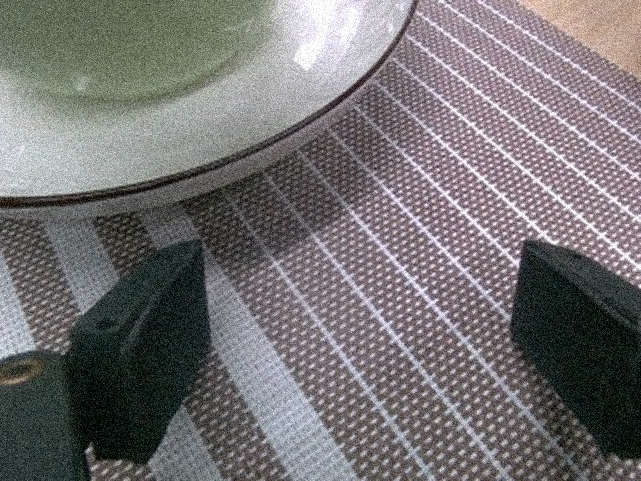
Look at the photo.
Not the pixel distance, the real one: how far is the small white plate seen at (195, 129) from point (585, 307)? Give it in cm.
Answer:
10.7 cm
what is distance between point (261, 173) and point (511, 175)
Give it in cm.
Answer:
7.3 cm
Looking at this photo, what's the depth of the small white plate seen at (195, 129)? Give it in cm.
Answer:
12.7 cm
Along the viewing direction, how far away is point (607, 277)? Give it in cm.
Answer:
7.1 cm
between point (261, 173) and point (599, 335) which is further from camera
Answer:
point (261, 173)
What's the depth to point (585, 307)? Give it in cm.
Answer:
6.9 cm
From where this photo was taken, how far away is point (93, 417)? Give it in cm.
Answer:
6.1 cm
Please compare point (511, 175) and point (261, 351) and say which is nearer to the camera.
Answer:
point (261, 351)
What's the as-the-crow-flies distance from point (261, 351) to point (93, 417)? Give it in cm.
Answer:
4.4 cm
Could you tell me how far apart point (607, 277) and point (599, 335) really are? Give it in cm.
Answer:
1.1 cm
